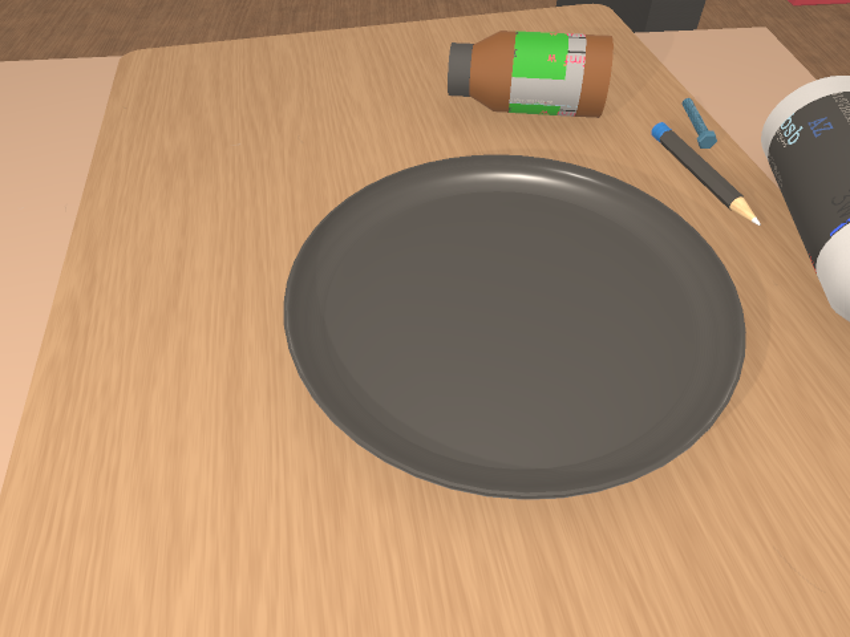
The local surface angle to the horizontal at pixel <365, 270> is 0°.
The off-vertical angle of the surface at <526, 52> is 57°.
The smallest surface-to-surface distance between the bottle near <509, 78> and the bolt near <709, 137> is 5 centimetres.
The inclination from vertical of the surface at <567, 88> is 10°.
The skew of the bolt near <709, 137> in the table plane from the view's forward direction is 1°.
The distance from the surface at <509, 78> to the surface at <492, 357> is 18 centimetres.
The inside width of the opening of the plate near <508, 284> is 19 centimetres.
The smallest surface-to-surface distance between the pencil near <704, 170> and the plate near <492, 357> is 4 centimetres.
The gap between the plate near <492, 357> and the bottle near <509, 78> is 5 centimetres.
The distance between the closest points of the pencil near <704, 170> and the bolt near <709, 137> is 1 centimetre.
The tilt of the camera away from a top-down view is 41°.
